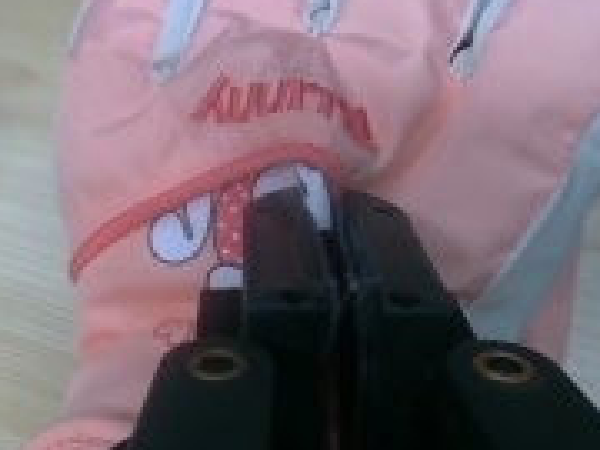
At which pixel can you see a pink glove, and how far away, in centimetres? (Use "skip" if it's out of view.) 408,21, 12.5 centimetres
How far off is the spot at 501,71 from whoever took this picture? 11.9 centimetres
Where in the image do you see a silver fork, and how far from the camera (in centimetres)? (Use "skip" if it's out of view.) skip
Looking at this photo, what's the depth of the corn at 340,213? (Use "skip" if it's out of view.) skip
